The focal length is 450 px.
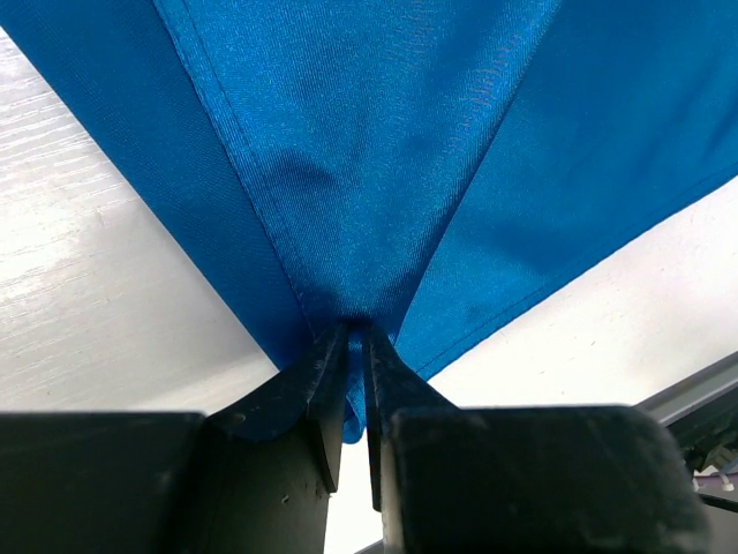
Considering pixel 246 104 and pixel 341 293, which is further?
pixel 341 293

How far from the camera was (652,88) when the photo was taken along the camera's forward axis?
0.152m

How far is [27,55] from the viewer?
8.9 cm

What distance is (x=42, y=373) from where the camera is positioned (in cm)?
12.7

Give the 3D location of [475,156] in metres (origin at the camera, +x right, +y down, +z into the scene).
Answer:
(0.032, -0.040, 0.141)

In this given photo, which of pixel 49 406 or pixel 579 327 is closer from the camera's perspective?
pixel 49 406

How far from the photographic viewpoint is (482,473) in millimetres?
31

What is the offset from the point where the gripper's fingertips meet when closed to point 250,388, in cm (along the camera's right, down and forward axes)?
(-3.7, 2.0, 0.8)

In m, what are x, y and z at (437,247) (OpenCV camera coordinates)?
(0.022, -0.012, 0.153)

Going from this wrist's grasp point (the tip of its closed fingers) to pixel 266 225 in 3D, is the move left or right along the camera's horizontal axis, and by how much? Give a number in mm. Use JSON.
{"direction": "left", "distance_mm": 24}

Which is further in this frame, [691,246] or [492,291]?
[691,246]

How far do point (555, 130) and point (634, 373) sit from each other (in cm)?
17.6

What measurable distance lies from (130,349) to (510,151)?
0.434 ft

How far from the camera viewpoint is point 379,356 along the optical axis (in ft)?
0.364

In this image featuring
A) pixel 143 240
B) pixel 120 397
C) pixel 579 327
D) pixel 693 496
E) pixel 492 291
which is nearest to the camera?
pixel 693 496

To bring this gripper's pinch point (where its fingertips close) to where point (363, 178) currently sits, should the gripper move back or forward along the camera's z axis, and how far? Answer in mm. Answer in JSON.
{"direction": "back", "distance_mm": 18}

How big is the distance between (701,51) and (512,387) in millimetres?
151

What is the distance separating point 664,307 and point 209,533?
256 millimetres

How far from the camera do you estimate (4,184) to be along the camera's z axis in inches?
3.97

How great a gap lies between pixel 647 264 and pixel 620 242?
0.102 ft

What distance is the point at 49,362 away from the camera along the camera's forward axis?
0.412ft

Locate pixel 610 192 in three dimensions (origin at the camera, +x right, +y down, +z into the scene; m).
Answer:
(0.090, -0.035, 0.170)

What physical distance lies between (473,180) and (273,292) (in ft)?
0.239

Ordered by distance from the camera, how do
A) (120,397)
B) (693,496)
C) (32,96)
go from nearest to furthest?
(693,496)
(32,96)
(120,397)

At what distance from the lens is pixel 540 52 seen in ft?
0.430

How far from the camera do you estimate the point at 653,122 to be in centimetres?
16.0

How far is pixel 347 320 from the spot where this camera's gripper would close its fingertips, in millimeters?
6
